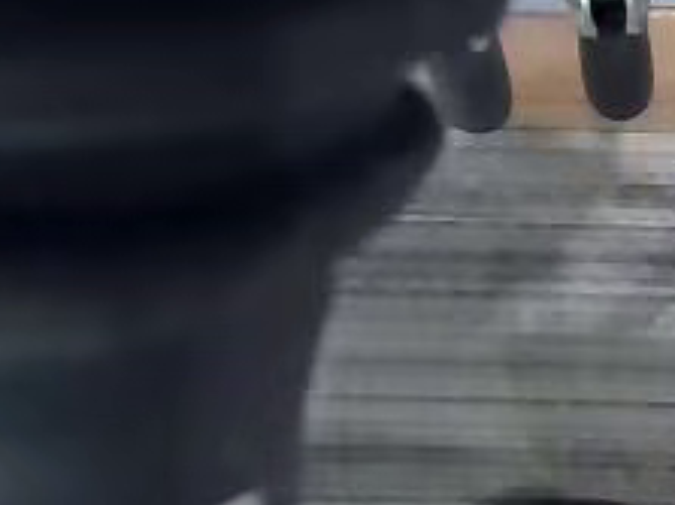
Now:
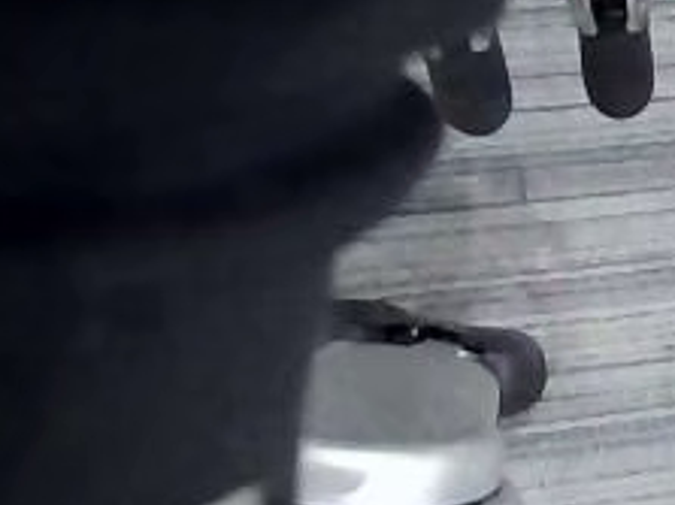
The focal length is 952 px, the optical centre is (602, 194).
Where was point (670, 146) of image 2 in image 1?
out of view
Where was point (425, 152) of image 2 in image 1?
on the gripper
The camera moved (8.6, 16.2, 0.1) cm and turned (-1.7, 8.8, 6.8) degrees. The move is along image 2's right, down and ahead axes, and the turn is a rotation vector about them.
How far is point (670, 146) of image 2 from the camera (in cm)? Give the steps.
Match in image 1: out of view, so can't triangulate
Depth ≈ 62.0 cm
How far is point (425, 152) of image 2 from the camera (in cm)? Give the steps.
Match in image 1: it moves with the camera, so can't triangulate
Depth ≈ 7.3 cm
